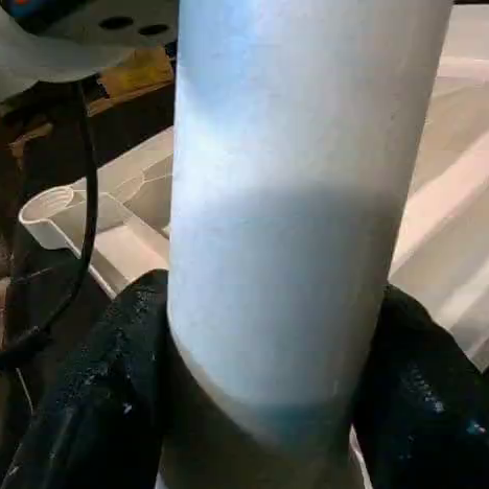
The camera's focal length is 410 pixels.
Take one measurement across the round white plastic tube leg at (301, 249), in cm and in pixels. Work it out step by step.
Real size ≈ 3.9 cm
Edge pixels: (171, 244), (390, 254)
Size in pixels = √((390 − 171)² + (254 − 244)²) = 219 px
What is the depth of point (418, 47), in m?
0.058
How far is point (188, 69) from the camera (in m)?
0.064
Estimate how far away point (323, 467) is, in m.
0.082
